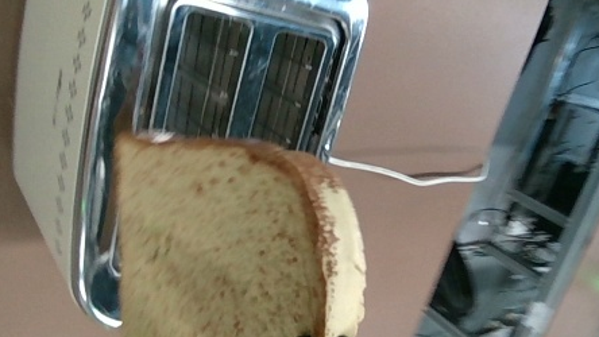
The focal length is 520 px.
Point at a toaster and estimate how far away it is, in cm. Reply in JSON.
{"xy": [193, 11], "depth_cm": 24.7}
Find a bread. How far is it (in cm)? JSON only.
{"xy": [243, 260], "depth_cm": 19.0}
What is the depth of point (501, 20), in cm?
69.7
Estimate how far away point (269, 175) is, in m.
0.181
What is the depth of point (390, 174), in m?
0.676
